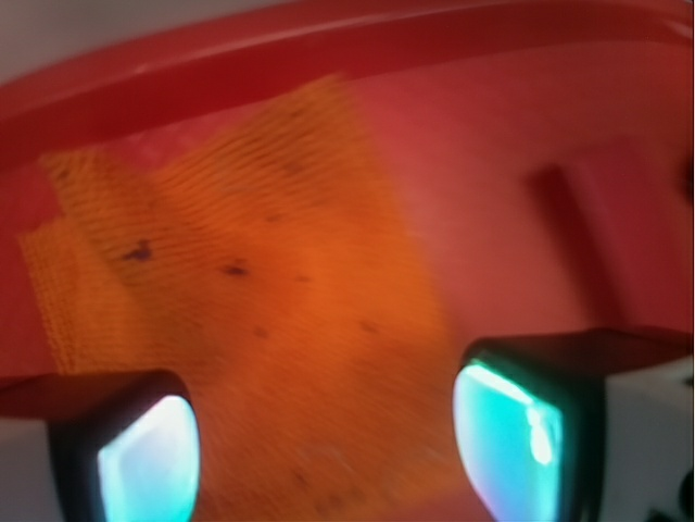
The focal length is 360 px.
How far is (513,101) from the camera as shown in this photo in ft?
0.363

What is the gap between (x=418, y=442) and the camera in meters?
0.099

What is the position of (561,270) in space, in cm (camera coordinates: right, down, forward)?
(7.1, 0.1, 10.6)

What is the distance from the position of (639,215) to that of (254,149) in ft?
0.373

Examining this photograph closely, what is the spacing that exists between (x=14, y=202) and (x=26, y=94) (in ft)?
0.109

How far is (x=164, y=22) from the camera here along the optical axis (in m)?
0.102

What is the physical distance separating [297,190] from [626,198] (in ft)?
0.313

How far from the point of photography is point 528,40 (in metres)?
0.111

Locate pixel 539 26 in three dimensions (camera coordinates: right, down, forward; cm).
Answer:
(6.9, -7.8, 10.9)

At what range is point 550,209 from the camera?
0.106 metres

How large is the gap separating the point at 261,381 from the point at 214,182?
0.190 ft

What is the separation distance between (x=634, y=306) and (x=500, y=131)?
0.065 metres

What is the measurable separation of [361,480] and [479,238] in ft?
0.254

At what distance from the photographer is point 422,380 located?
10.2 cm

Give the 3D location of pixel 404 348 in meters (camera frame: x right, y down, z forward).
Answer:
(0.021, 0.024, 0.102)

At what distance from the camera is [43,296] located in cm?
10.1

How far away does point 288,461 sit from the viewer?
97mm

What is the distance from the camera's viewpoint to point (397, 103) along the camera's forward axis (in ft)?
0.355
